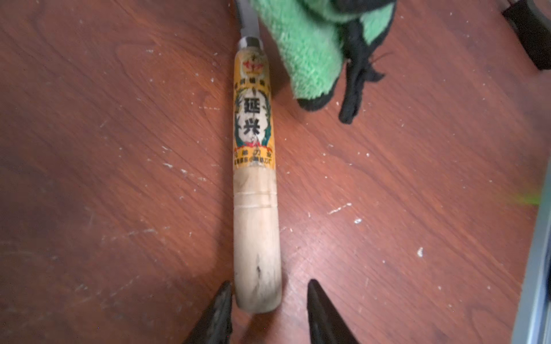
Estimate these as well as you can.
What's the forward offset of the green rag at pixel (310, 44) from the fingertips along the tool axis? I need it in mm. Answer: About 29 mm
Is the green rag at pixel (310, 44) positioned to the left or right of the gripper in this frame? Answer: Right
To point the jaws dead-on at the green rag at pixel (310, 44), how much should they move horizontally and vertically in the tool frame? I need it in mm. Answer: Right: 16 mm, then up: 98 mm
